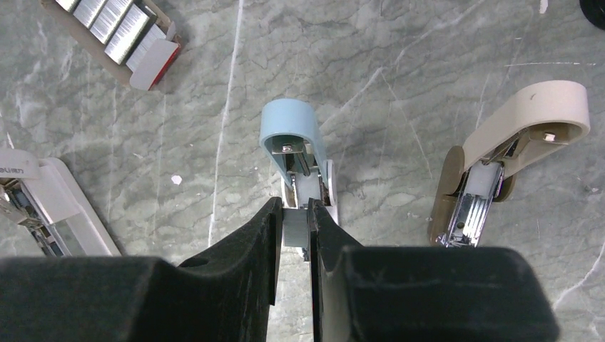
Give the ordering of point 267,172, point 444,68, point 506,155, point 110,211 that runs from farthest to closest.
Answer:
point 110,211
point 267,172
point 444,68
point 506,155

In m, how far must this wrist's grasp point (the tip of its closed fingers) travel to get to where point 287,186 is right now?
0.022

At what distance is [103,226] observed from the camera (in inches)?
8.48

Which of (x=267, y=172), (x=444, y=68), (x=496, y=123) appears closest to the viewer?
(x=496, y=123)

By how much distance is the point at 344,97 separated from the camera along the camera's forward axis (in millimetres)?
176

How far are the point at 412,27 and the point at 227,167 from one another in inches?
5.23

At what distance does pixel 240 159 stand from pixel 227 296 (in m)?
0.132

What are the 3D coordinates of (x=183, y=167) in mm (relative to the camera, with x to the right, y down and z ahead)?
(-81, -1, 200)

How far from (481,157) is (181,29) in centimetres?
17.5

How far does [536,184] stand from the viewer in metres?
0.171

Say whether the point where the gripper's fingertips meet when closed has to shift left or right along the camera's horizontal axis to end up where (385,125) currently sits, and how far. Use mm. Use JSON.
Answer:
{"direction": "right", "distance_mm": 50}

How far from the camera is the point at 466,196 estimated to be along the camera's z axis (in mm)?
159

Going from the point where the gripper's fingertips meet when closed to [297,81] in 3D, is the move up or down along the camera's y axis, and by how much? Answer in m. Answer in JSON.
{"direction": "up", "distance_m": 0.069}

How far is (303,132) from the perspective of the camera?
116 mm

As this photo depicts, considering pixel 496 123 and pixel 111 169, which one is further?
pixel 111 169

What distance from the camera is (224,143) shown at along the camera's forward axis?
0.192m

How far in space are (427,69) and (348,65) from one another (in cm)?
4.3

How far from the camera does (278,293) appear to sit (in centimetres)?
21.0

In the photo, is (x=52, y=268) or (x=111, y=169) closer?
(x=52, y=268)

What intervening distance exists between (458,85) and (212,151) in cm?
14.8

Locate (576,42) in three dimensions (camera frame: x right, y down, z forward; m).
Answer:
(0.135, -0.064, 0.154)

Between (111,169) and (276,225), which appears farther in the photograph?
(111,169)

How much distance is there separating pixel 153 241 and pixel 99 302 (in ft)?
0.673

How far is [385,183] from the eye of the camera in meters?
0.183

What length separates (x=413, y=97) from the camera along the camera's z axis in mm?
171

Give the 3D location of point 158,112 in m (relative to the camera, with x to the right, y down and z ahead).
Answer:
(-0.094, -0.036, 0.194)

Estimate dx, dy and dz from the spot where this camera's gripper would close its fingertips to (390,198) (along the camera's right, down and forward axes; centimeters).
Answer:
(5.5, -0.1, 3.5)
